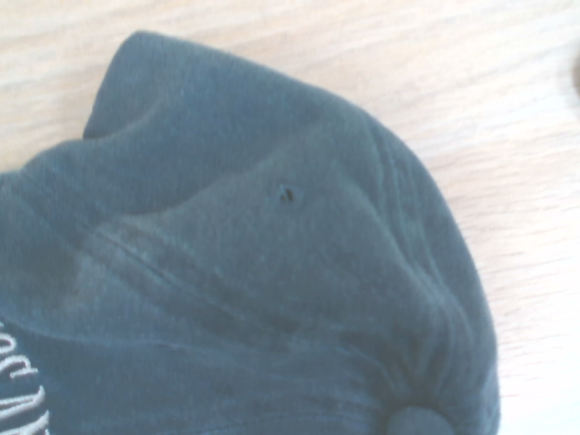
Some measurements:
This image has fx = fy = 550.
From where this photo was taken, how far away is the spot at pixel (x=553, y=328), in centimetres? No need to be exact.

21cm

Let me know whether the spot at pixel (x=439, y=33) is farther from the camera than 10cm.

yes

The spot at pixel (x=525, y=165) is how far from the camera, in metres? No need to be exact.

0.21m

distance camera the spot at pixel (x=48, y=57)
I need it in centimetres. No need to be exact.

19cm

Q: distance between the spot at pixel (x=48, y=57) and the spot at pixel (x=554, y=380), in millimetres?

218mm

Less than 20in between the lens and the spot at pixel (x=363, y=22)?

yes

